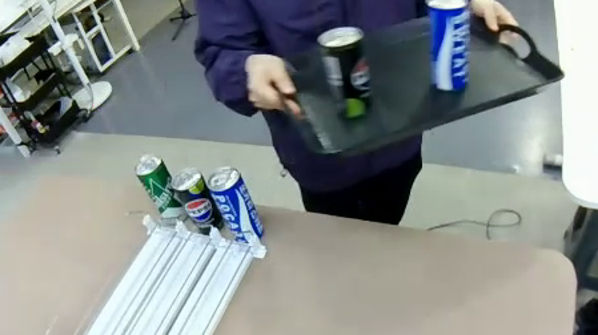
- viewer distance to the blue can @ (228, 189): 69.6 cm
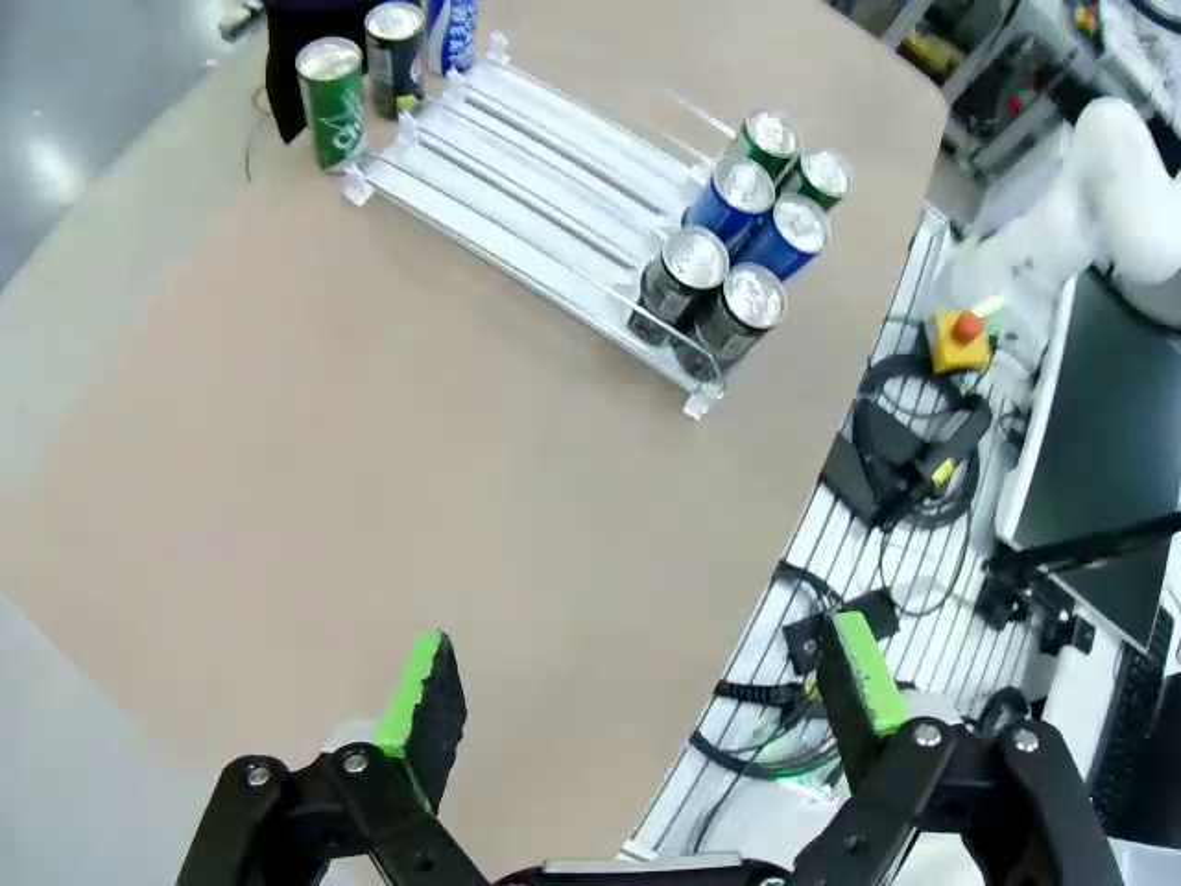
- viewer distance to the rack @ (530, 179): 59.3 cm
